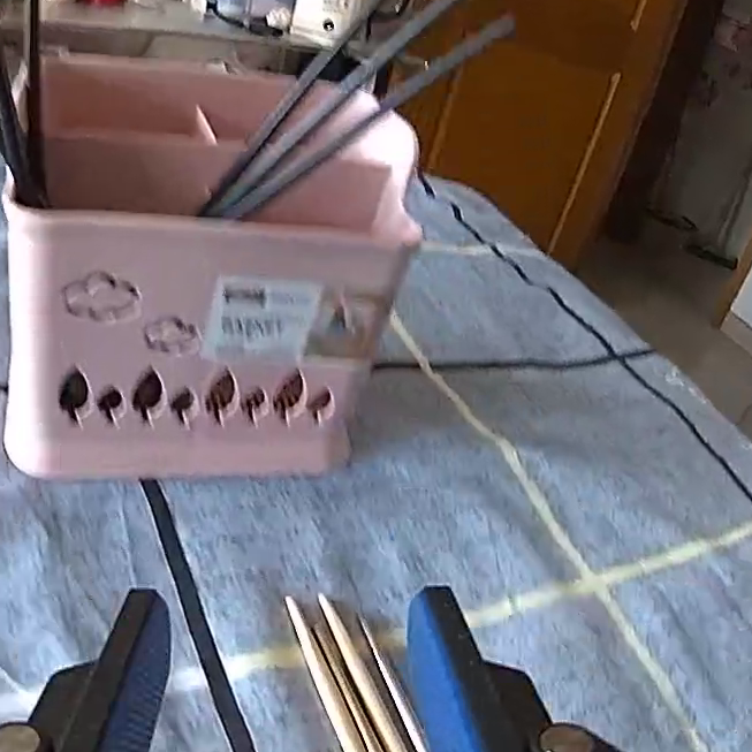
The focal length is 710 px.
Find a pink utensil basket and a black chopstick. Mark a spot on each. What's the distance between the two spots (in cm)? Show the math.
Pink utensil basket: at (176, 342), depth ≈ 24.8 cm
Black chopstick: at (266, 185), depth ≈ 21.6 cm
Offset across the image ≈ 5.7 cm
Depth offset = 24.8 − 21.6 = 3.2 cm
Straight-line distance = √(offset across the image² + depth offset²) = √(5.7² + 3.2²) = 6.5 cm
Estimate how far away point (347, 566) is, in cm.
26.3
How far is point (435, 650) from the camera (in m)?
0.101
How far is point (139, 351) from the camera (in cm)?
24.6
